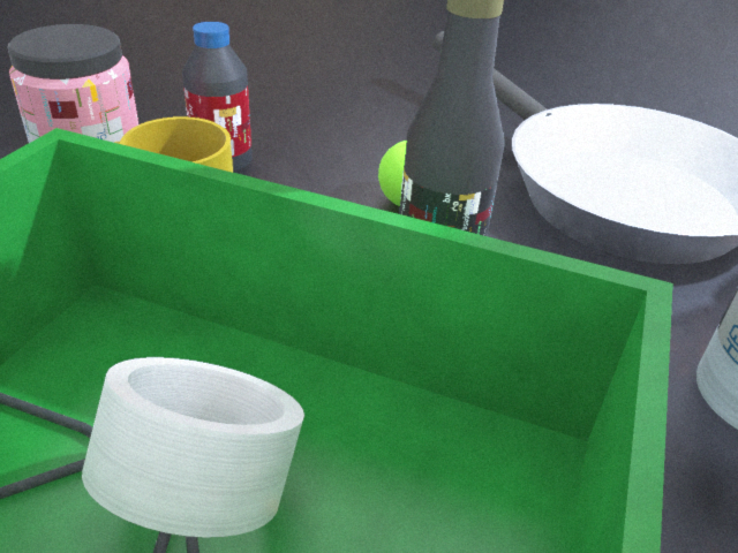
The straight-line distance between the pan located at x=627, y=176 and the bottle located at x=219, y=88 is forty centimetres.
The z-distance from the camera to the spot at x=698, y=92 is eighty-six centimetres.
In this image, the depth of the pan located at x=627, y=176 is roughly sixty-seven centimetres.
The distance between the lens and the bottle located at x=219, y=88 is fifty-nine centimetres.
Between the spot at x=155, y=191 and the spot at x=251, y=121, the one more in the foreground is the spot at x=155, y=191.
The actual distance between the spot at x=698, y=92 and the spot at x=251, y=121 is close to fifty-six centimetres.
